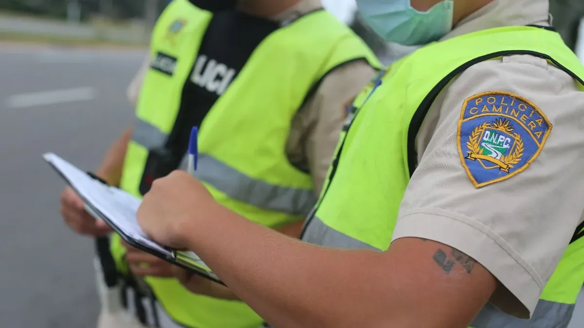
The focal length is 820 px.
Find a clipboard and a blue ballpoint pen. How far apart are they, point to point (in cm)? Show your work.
Clipboard: pixel (114, 219), depth ≈ 89.2 cm
Blue ballpoint pen: pixel (192, 151), depth ≈ 97.4 cm
Gap across the image ≈ 10.6 cm
Depth gap = 97.4 - 89.2 = 8.2 cm
Straight-line distance = √(gap across the image² + depth gap²) = √(10.6² + 8.2²) = 13.4 cm
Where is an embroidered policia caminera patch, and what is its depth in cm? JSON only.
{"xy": [500, 136], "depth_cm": 67.8}
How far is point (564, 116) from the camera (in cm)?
68.8
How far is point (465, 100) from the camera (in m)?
0.701
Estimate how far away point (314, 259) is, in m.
0.691
